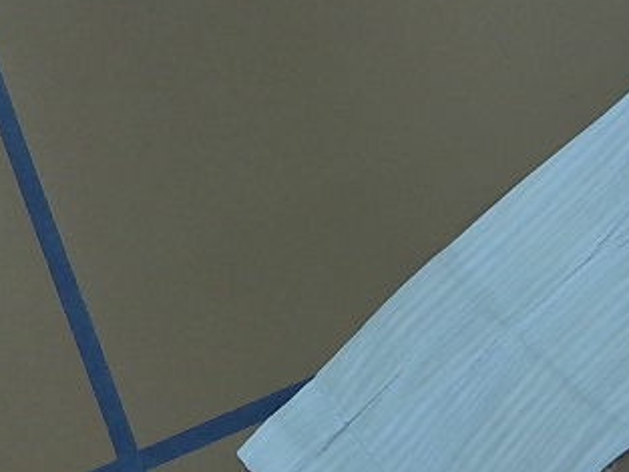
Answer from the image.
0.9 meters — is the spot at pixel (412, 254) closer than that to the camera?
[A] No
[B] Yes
B
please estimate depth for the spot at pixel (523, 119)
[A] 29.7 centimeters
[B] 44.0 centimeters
B
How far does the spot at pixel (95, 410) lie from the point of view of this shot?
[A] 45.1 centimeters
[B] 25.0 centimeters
A
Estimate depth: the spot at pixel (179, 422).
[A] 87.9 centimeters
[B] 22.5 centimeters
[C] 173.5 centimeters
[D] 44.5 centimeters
D
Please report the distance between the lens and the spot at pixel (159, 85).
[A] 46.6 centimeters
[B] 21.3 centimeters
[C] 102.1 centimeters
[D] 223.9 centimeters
A
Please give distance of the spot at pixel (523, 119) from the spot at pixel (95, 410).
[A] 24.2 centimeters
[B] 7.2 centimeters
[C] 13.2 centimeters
A
